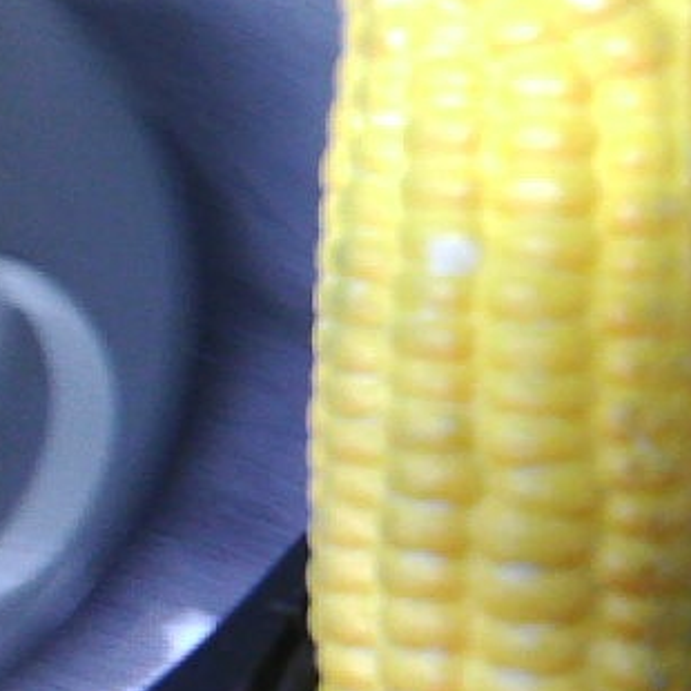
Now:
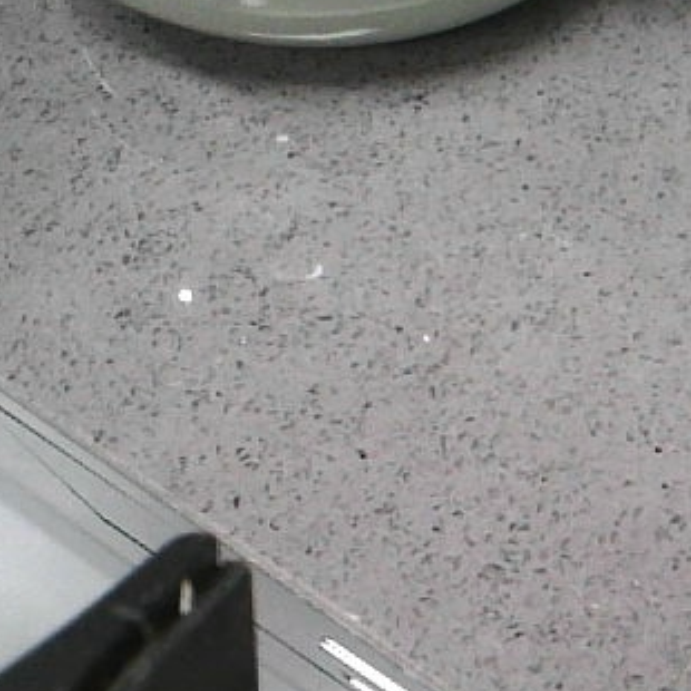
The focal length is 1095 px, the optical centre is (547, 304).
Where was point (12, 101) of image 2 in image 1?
out of view
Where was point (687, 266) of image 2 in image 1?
out of view
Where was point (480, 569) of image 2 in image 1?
out of view
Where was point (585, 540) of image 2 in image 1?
out of view
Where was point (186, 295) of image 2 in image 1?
out of view
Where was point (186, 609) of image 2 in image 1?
on the gripper
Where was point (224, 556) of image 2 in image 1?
on the gripper
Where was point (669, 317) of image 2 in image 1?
out of view
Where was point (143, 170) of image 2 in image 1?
out of view
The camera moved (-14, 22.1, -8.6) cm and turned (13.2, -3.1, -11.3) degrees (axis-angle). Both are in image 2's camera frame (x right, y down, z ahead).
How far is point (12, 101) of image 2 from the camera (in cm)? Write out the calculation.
In image 1: out of view, so can't triangulate
Depth by eye ≈ 36.5 cm
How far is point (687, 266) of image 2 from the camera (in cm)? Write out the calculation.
In image 1: out of view, so can't triangulate
Depth by eye ≈ 33.4 cm
